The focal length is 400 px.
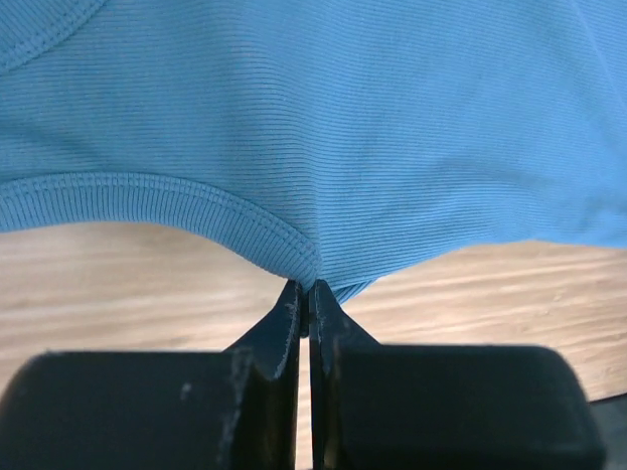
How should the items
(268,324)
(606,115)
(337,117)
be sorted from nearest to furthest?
(268,324) < (337,117) < (606,115)

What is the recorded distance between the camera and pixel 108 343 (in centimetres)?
18.0

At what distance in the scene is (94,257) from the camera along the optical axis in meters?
0.164

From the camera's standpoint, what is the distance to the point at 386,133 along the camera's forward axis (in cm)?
17.4

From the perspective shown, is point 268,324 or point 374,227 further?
point 374,227

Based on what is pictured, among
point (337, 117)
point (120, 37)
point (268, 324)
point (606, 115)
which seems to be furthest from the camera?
point (606, 115)

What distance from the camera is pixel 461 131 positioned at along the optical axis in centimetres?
18.5

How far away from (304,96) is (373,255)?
2.98 inches

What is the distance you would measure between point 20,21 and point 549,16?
0.679 feet

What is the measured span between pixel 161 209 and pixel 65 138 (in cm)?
4.1

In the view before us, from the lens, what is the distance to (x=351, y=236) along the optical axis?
0.178 meters

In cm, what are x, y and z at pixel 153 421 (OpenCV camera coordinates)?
(-1.2, 1.4, 3.0)

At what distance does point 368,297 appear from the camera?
0.211m

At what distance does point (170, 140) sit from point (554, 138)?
18.5 centimetres

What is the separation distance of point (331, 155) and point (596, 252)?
0.197 metres

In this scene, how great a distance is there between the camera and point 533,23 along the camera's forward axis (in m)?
0.174

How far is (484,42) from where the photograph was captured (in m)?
0.172

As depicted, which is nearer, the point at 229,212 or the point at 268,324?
the point at 268,324

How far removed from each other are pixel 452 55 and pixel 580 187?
111 millimetres

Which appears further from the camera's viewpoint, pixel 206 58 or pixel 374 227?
pixel 374 227

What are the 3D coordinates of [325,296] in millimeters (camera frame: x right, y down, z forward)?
(4, 18, 119)

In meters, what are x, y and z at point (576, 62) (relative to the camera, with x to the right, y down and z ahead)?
(0.126, -0.083, 0.187)

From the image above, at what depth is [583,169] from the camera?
0.696 ft
